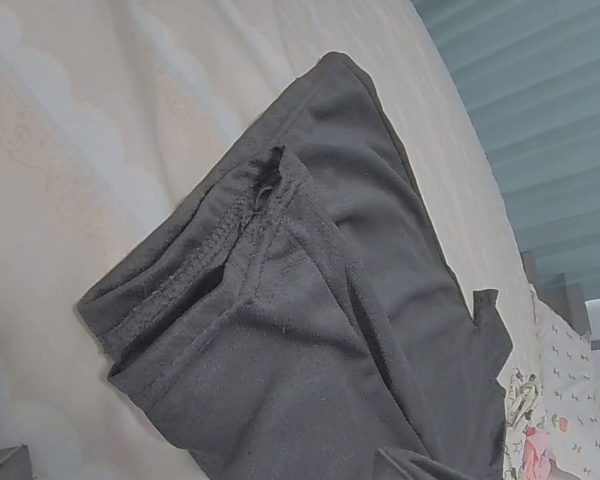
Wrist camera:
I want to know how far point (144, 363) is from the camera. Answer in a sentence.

It's 10 cm away.

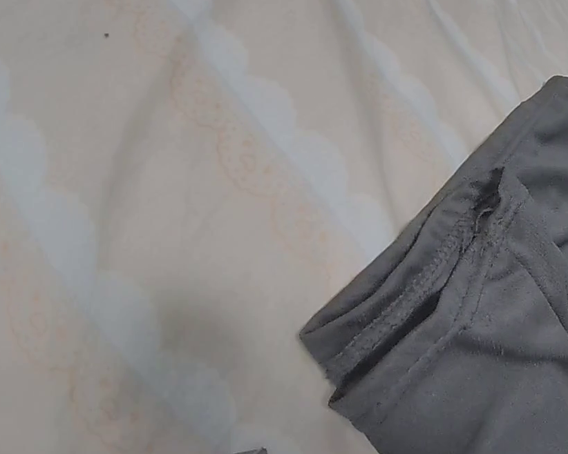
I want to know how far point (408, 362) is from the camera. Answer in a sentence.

It's 11 cm away.

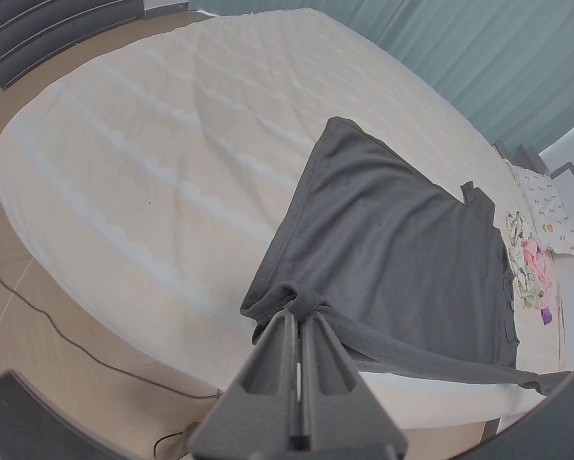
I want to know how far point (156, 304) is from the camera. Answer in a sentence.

It's 15 cm away.

